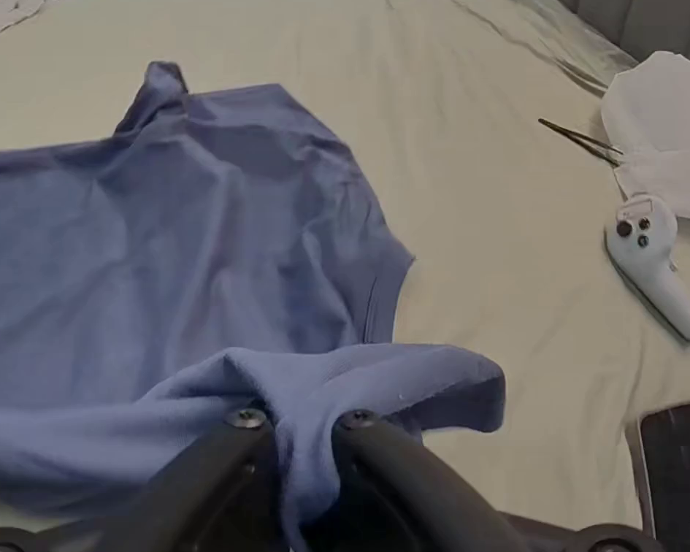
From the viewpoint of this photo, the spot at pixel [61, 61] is forty-six centimetres away.
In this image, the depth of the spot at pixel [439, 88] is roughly forty-five centimetres.
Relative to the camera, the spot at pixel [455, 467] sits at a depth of twenty-three centimetres.
